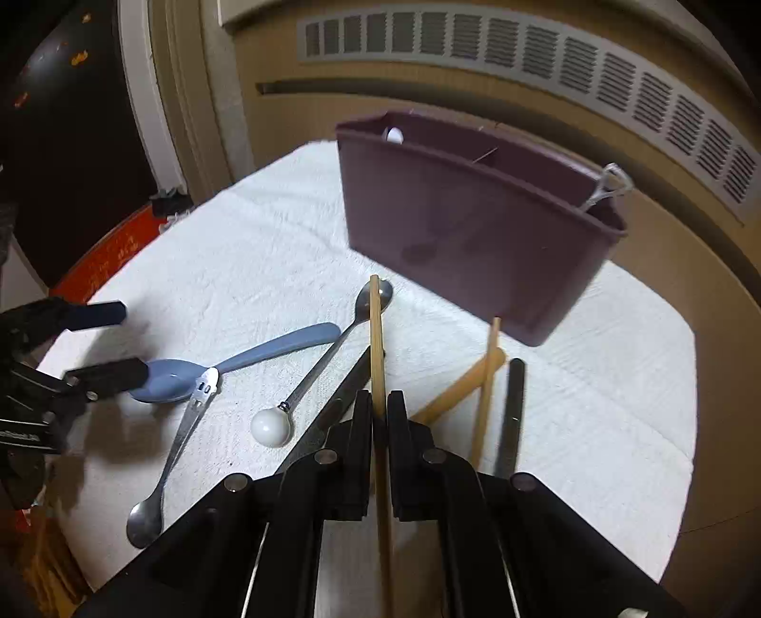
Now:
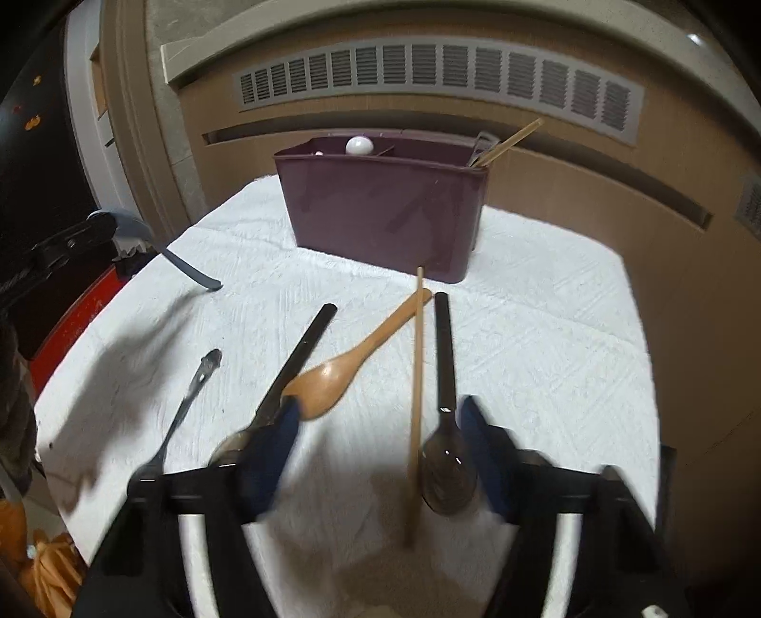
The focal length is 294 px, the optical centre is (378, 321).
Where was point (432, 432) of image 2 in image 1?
hidden
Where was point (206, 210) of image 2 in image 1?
[251, 168]
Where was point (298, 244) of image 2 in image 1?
[351, 244]
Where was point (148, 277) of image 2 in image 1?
[165, 249]
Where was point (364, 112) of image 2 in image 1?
[453, 91]
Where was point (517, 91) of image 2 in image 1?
[644, 118]
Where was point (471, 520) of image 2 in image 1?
out of view
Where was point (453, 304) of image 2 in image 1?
[529, 380]
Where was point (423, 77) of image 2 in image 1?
[536, 66]
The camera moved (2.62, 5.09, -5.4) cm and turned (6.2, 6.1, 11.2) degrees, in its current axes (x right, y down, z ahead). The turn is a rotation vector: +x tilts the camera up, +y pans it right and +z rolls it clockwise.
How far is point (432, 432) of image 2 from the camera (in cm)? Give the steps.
Match in image 1: hidden, so can't triangulate
Depth by eye ≈ 15.8 cm
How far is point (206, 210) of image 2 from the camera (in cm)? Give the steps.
Match in image 1: (251, 168)
Lens distortion: too large to triangulate
Depth by eye ≈ 58.6 cm
